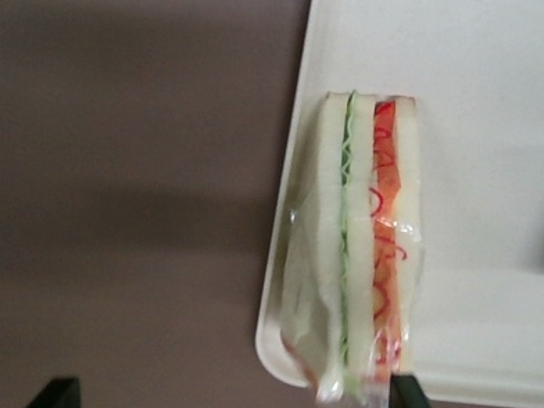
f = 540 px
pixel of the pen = No pen in this image
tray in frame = YES
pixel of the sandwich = (357, 243)
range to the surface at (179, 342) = 34.9 cm
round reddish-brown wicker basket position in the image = Not in the image
